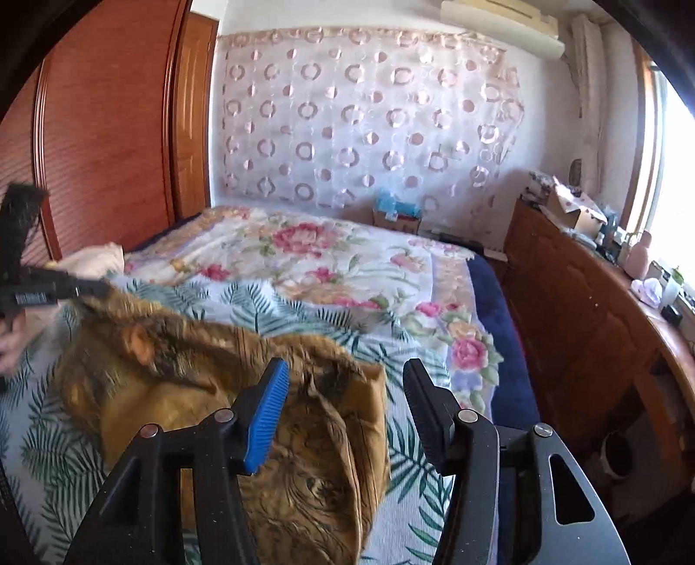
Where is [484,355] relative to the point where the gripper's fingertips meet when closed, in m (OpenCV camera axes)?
(0.353, 0.118, 0.491)

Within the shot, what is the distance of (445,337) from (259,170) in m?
1.773

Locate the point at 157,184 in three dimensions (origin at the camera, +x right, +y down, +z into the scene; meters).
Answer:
(-0.855, -0.499, 0.909)

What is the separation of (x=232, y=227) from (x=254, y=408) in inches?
45.01

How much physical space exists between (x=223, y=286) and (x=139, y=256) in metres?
0.490

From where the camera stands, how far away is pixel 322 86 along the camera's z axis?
1.373 m

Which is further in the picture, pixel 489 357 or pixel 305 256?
pixel 305 256

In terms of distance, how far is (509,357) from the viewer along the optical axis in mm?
620

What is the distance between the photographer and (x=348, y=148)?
5.258 ft

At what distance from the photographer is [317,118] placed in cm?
150.9

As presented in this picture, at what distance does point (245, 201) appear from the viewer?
1927 millimetres

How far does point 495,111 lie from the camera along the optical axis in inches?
48.34

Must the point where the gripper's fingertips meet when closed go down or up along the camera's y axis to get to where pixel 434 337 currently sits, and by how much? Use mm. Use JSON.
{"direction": "down", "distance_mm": 70}

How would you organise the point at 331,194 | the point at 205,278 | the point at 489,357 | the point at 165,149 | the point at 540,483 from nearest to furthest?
the point at 540,483 < the point at 489,357 < the point at 205,278 < the point at 165,149 < the point at 331,194

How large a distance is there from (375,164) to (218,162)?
1232 mm

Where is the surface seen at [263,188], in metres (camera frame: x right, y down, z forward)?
(-0.634, -0.810, 1.852)

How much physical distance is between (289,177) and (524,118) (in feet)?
5.677

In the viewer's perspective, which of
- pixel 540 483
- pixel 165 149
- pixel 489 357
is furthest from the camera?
pixel 165 149

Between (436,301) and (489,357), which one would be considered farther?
(436,301)

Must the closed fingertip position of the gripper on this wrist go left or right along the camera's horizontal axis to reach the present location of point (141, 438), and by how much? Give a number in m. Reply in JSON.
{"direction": "left", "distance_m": 0.064}

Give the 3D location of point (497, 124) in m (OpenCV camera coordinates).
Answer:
(0.965, -1.104, 1.277)

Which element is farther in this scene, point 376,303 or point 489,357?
point 376,303

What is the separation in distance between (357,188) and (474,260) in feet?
3.292

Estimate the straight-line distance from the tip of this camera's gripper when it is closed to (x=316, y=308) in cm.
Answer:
54.0

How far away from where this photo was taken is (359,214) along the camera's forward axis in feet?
6.061

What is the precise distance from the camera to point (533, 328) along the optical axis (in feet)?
3.890

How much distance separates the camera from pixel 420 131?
4.762 ft
